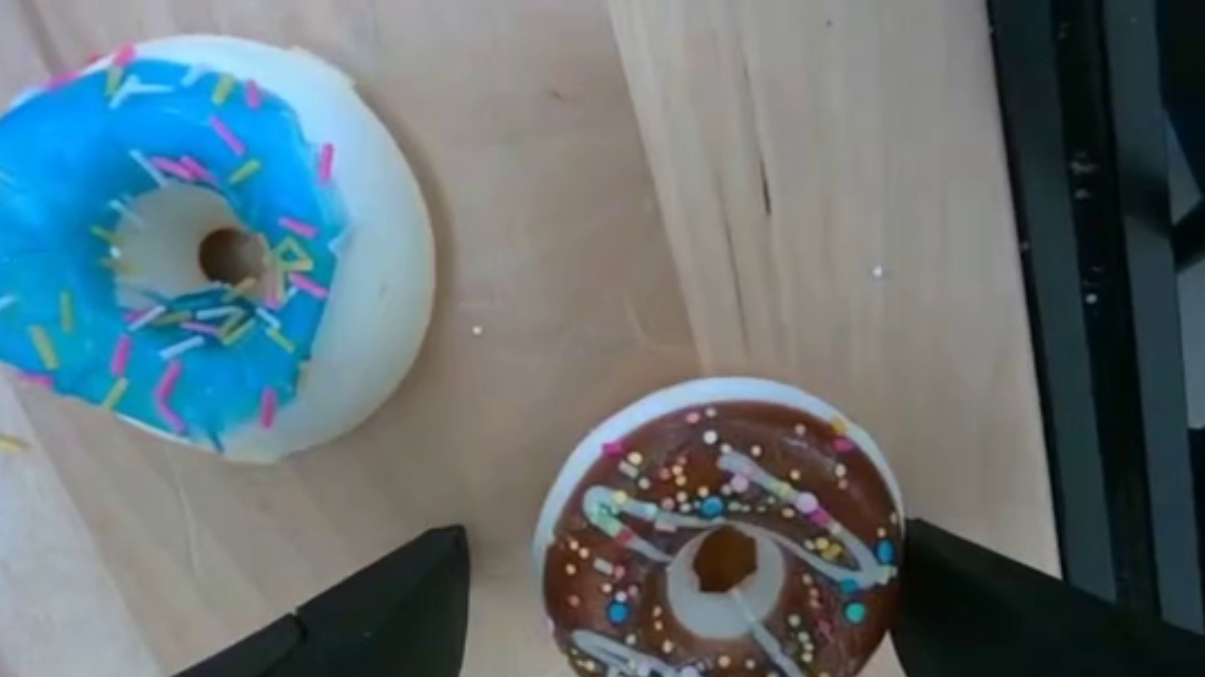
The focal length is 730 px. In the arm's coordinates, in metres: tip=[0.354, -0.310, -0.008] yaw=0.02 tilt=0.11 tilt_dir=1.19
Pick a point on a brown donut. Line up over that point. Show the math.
Brown donut: at (725, 547)
Spot straight below the gripper: (666, 539)
Offset right in the image ≈ 0.006 m
Offset up in the image ≈ 0.006 m
Image right, in the arm's axes = (cos(yaw), sin(yaw)) = (cos(0.02), sin(0.02)) = (1.000, 0.020)
Image up, in the arm's axes = (-sin(yaw), cos(yaw)) = (-0.020, 1.000)
Move = offset right * image right + offset up * image up = 0.006 * (1.000, 0.020) + 0.006 * (-0.020, 1.000) = (0.006, 0.006) m
Target = tip + move = (0.354, -0.310) + (0.006, 0.006) = (0.360, -0.304) m
Distance to move = sqrt(0.006^2 + 0.006^2) = 0.008 m
Lined up before the move (within 0.02 m)? 0.008 < 0.02, so yes
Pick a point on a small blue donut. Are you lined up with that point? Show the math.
Small blue donut: at (151, 124)
Spot straight below the gripper: (666, 539)
Offset right in the image ≈ -0.057 m
Offset up in the image ≈ 0.056 m
Image right, in the arm's axes = (cos(yaw), sin(yaw)) = (cos(0.02), sin(0.02)) = (1.000, 0.020)
Image up, in the arm's axes = (-sin(yaw), cos(yaw)) = (-0.020, 1.000)
Move = offset right * image right + offset up * image up = -0.057 * (1.000, 0.020) + 0.056 * (-0.020, 1.000) = (-0.058, 0.055) m
Target = tip + move = (0.354, -0.310) + (-0.058, 0.055) = (0.296, -0.255) m
Distance to move = sqrt((-0.058)^2 + 0.055^2) = 0.080 m
Lined up (within 0.02 m)? 0.080 >= 0.02, so no
